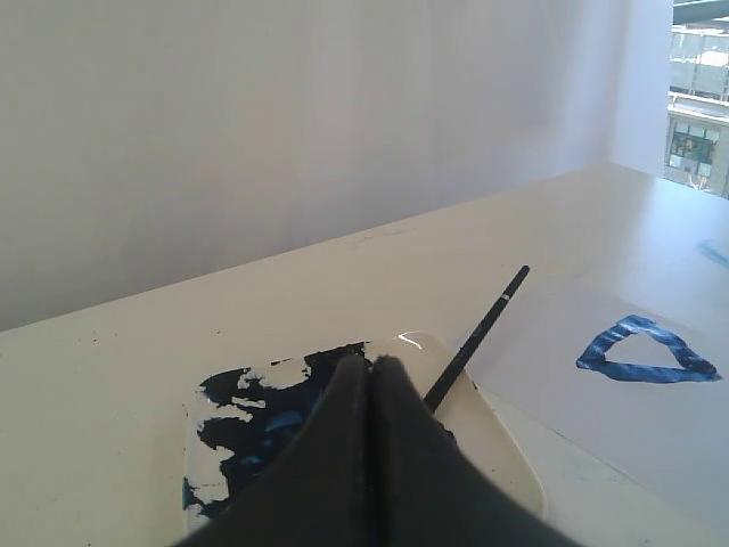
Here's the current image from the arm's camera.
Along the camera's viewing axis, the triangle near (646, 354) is 511 mm out.
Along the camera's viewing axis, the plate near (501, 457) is 413 mm out.
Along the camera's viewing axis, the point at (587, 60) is 894 mm out.
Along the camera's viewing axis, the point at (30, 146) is 596 mm out.
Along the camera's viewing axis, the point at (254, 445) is 438 mm out.
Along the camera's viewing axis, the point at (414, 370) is 508 mm out.
